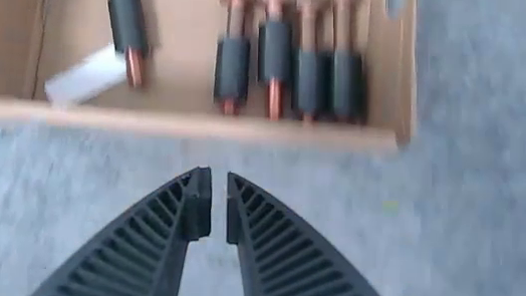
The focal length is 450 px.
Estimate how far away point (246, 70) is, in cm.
24.2
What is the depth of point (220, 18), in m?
0.25
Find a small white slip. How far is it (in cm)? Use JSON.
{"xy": [83, 78], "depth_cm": 25.0}
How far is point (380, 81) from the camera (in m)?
0.22
